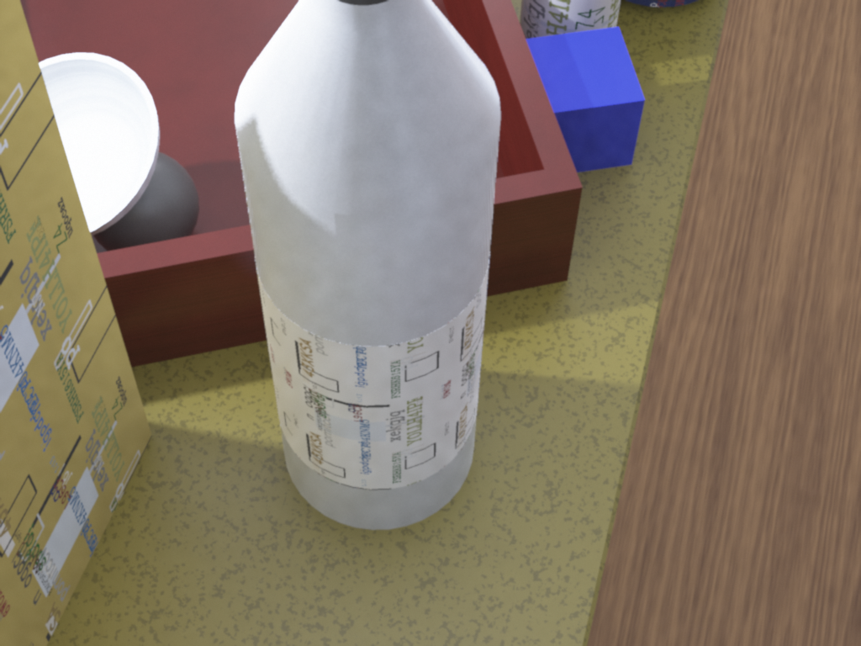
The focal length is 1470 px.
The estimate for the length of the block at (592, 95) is 2.9 inches.
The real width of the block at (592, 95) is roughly 1.9 inches.
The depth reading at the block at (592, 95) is 28.9 inches.
